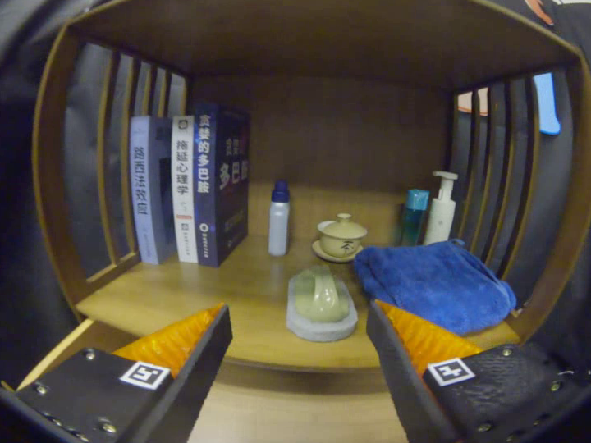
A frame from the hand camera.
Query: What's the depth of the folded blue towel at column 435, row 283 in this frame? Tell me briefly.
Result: 10.6 in, roughly.
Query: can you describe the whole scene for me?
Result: a gripper with two orange-lined fingers is facing a wooden shelf with slatted sides. three books stand on the left, with a few bottles and a lidded cup on a saucer towards the back. a blue towel lies on the right, and a pale green object sits on a whitish oval base near the front.
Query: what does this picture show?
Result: a wooden shelf holding books, bottles, a lidded cup and a blue towel, seen from behind a gripper's two fingers.
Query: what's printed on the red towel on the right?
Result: the towel is blue, not red, and no print is visible
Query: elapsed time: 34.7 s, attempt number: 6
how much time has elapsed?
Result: 34.7 s
